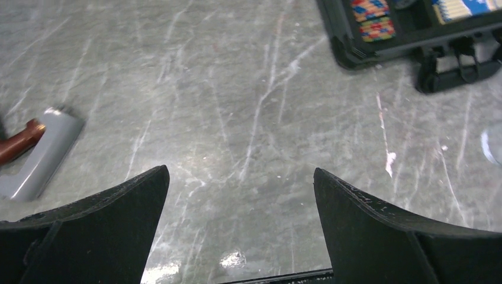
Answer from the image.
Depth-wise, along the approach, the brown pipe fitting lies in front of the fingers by 9.2 centimeters.
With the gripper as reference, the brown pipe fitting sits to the left.
